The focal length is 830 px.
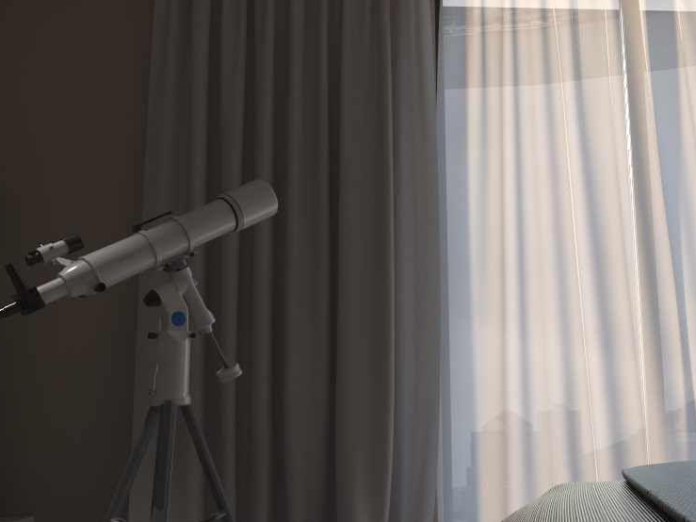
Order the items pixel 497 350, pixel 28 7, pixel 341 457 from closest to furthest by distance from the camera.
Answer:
pixel 341 457 → pixel 497 350 → pixel 28 7

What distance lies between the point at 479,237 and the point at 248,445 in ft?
3.55

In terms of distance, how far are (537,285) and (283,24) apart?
1375 millimetres

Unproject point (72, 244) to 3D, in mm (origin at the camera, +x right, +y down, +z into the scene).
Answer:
(-707, -43, 2312)

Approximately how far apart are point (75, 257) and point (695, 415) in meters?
2.31

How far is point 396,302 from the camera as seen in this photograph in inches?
117

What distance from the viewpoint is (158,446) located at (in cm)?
222

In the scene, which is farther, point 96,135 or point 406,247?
point 96,135

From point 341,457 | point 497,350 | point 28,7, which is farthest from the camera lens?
point 28,7

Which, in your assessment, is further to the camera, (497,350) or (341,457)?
(497,350)

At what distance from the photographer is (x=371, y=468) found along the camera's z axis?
2.71 metres

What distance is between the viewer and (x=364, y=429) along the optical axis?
108 inches

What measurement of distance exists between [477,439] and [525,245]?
721 mm

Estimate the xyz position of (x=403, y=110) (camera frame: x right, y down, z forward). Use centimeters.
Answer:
(21, -56, 307)

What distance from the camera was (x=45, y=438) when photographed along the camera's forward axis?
3064 millimetres

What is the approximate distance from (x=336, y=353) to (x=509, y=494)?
792 millimetres

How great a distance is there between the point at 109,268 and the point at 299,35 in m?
1.30

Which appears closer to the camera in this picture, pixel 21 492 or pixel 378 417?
pixel 378 417

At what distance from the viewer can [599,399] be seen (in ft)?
9.63

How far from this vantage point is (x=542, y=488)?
2.83 meters

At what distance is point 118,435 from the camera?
305 cm

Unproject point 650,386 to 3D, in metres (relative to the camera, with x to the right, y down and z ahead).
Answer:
(1.11, 0.47, 2.93)

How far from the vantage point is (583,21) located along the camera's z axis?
312 centimetres
